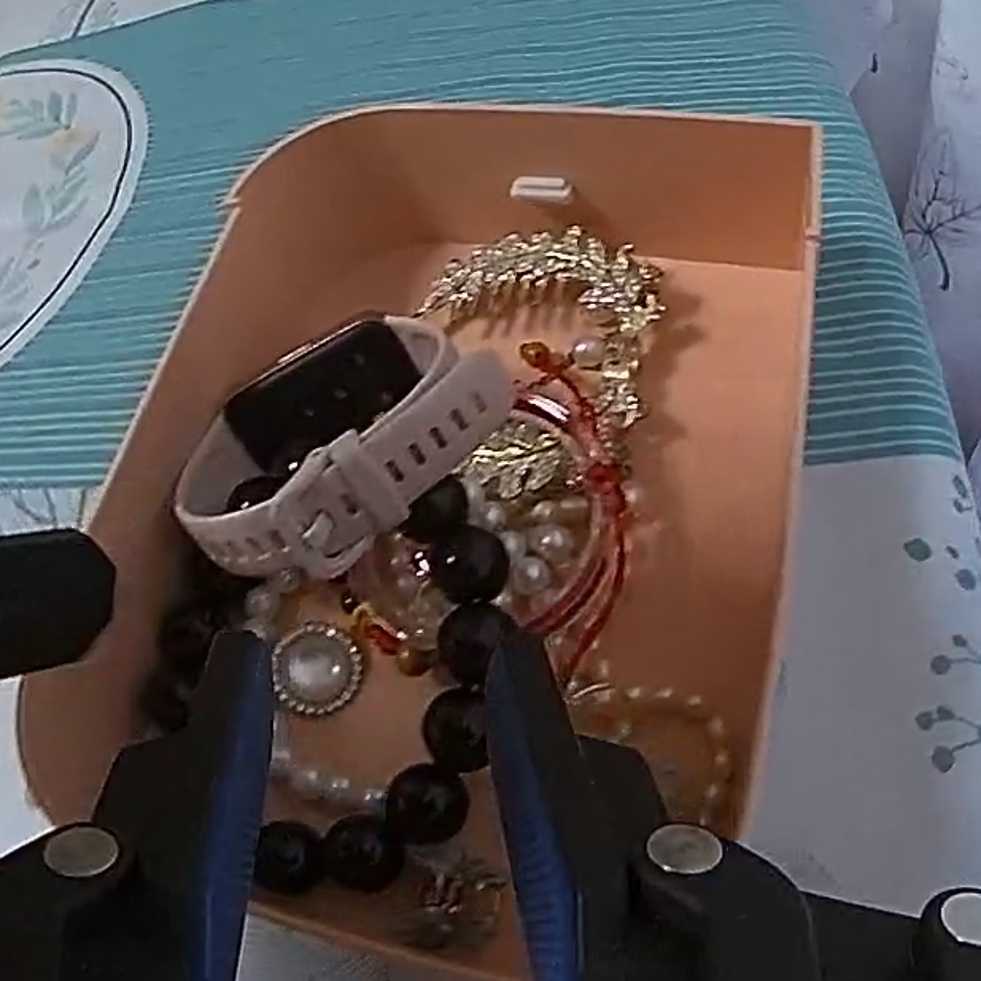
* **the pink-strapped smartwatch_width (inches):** 2.6
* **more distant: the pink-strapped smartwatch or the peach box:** peach box
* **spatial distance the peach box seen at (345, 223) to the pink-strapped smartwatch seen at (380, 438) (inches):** 3.7
